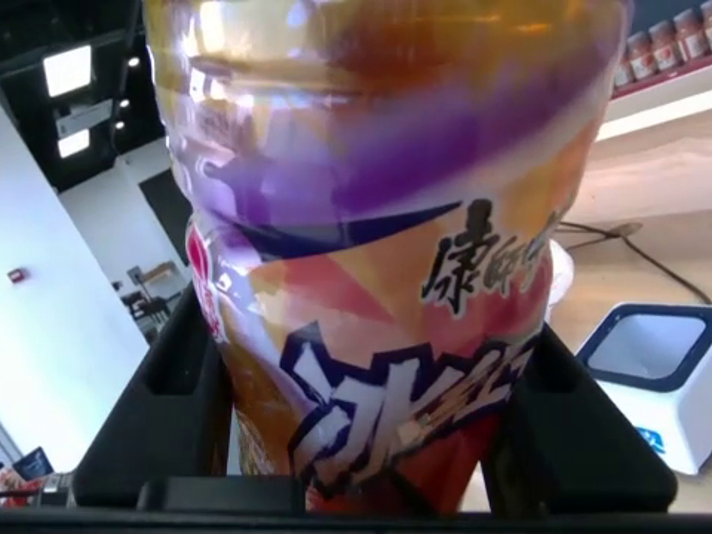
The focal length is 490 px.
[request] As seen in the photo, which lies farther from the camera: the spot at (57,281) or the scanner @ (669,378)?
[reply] I'd go with the spot at (57,281).
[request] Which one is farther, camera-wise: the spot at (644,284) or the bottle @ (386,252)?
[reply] The spot at (644,284) is deeper.
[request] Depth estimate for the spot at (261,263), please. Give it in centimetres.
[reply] Estimated at 6.6 centimetres.
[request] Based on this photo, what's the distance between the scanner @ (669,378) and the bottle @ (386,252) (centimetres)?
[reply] Best guess: 36.8 centimetres.
